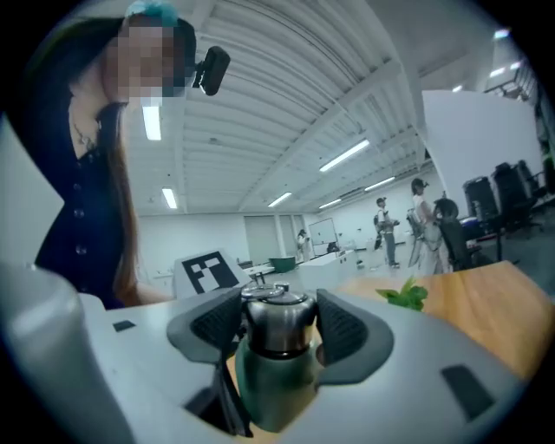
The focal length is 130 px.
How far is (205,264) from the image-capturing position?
13.9 centimetres

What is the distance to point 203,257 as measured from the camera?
146mm

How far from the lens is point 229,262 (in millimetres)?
158

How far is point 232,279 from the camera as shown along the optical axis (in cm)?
14.4

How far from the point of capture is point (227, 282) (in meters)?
0.138

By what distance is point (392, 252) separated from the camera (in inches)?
93.72

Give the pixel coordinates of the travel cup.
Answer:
(268, 386)

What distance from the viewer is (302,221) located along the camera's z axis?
528.7 centimetres

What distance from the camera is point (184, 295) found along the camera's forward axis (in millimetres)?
102
